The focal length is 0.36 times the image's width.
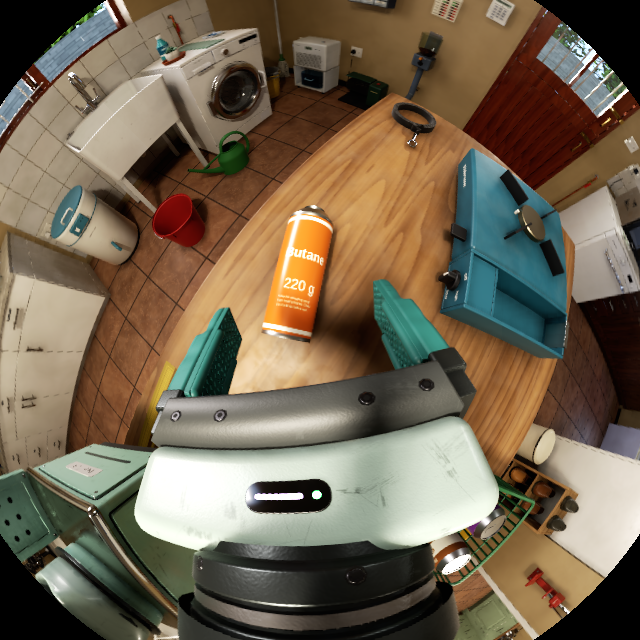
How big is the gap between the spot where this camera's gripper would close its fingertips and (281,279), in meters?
0.13

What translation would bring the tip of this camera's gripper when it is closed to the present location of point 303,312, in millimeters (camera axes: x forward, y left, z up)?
(119, 8, 3)

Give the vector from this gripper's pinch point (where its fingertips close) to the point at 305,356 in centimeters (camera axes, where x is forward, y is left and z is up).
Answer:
(17.1, 0.9, -5.7)

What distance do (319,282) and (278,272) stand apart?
0.05 meters

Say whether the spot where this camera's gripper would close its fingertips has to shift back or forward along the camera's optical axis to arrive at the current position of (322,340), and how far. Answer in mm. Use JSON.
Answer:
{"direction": "forward", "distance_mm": 173}

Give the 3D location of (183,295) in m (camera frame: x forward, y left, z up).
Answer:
(1.231, 0.825, 0.148)

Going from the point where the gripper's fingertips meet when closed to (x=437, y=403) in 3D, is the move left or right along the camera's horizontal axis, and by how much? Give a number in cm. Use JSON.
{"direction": "right", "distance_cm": 4.2}

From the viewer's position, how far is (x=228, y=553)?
0.03 metres

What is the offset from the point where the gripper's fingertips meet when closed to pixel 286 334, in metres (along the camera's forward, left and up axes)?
(0.112, 0.027, -0.022)

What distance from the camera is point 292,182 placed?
35.0 cm

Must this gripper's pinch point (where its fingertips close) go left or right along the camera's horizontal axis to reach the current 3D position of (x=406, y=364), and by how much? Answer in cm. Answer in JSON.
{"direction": "right", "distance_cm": 5.1}

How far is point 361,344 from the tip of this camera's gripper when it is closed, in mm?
192

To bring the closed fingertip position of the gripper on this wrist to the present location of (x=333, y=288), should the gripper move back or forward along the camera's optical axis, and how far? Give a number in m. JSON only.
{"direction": "forward", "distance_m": 0.180}

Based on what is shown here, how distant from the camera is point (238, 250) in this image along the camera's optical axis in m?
0.34

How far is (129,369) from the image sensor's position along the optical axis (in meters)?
1.18

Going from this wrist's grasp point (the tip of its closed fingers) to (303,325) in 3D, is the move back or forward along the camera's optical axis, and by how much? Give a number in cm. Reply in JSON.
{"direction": "forward", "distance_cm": 12.0}

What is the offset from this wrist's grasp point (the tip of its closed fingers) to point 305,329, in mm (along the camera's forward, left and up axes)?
(123, 6, -17)

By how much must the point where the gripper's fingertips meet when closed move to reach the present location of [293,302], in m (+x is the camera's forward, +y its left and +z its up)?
(0.115, 0.020, 0.015)

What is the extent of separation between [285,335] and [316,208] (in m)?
0.18
